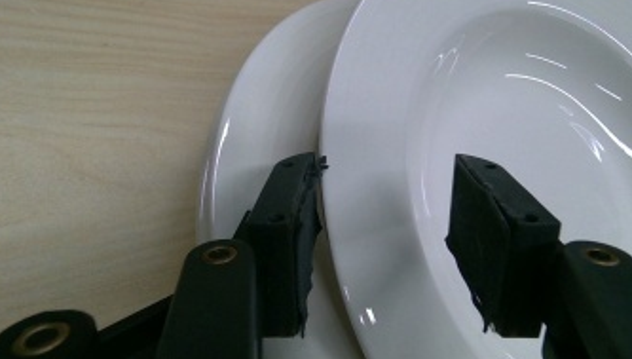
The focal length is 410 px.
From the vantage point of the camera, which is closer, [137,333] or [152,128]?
[137,333]

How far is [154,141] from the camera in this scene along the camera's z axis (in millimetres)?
148

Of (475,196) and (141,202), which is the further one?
(141,202)

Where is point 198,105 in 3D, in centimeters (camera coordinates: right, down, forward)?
(-4.5, -2.9, 16.2)

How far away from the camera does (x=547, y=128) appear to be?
191mm

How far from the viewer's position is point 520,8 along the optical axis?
17.3cm

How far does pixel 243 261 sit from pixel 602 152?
0.201 meters

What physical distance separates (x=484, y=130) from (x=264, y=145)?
0.342 feet

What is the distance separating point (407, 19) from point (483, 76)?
0.052 m

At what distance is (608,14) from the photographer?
183 millimetres

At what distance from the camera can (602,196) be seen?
0.189m

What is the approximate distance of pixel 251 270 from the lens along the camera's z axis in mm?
68

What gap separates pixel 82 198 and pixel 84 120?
28mm

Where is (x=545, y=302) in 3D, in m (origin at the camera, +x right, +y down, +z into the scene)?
(0.042, 0.022, 0.072)

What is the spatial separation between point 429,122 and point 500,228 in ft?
0.295

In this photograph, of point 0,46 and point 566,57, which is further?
point 566,57

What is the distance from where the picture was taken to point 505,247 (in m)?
0.072

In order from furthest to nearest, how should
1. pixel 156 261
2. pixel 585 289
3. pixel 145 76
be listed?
1. pixel 145 76
2. pixel 156 261
3. pixel 585 289

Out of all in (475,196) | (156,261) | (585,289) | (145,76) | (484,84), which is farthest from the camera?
(484,84)

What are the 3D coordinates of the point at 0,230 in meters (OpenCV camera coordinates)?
(-0.085, 0.014, 0.118)

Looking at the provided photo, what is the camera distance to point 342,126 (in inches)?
4.46

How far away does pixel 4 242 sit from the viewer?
11.7cm
